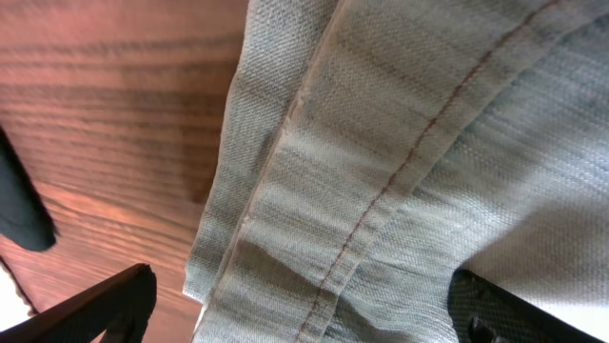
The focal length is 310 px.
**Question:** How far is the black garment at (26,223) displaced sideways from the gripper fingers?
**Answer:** 4.9 in left

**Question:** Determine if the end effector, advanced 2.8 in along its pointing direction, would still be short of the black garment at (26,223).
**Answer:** no

